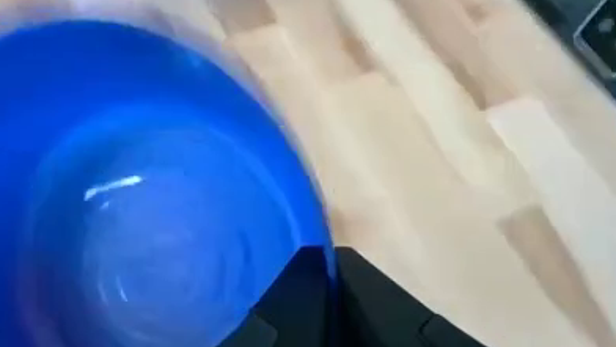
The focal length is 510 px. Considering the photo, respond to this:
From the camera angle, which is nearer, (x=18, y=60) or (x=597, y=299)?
(x=18, y=60)

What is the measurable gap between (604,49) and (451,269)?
8.07 inches

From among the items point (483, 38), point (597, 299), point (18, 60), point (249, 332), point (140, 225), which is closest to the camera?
point (249, 332)

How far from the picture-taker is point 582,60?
37.1 centimetres

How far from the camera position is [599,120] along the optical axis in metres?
0.349

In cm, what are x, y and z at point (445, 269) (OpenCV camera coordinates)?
(7.5, 5.3, 28.2)

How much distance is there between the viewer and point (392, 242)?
0.287 meters

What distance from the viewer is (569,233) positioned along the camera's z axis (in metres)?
0.302

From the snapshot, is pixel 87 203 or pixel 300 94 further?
pixel 300 94

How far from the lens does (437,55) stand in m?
0.366

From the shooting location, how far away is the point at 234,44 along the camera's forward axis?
0.351m

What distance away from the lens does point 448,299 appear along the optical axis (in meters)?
0.273

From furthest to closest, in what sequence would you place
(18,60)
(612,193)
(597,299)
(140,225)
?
1. (612,193)
2. (597,299)
3. (140,225)
4. (18,60)

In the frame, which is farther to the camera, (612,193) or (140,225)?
(612,193)

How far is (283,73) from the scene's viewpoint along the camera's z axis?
13.51 inches

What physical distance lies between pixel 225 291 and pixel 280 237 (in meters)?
0.021

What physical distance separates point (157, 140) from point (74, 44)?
0.034 m

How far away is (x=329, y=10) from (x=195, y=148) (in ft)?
0.871

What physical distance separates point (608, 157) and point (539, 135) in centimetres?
4.5

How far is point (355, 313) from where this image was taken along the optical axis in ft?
0.266

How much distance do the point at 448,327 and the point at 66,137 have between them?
4.61 inches

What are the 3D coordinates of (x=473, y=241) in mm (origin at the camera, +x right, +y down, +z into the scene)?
(94, 39, 293)

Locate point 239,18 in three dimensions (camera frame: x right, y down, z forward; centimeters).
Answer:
(-4.9, -11.1, 36.5)
